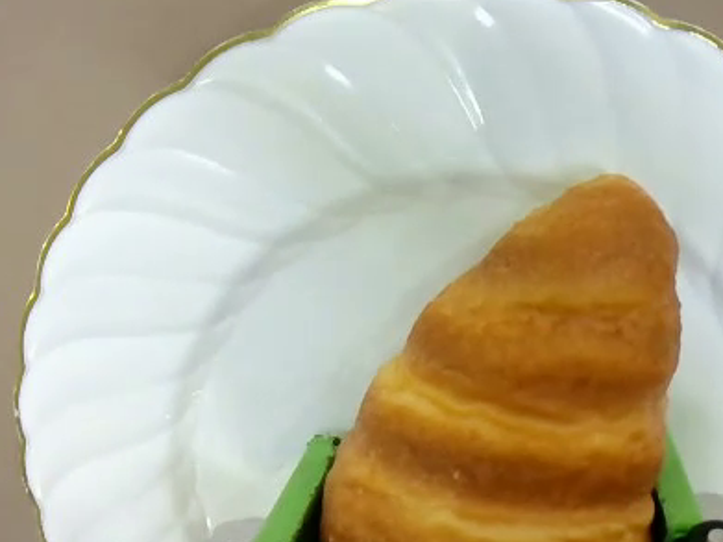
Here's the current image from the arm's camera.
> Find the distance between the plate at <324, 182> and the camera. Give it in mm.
134 millimeters
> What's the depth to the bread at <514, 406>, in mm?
108 millimeters
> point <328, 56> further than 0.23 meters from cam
no
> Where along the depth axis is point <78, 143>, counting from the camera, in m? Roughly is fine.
0.15 meters
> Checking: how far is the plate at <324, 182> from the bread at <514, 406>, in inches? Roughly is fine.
2 inches
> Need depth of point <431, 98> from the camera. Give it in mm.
128 millimeters
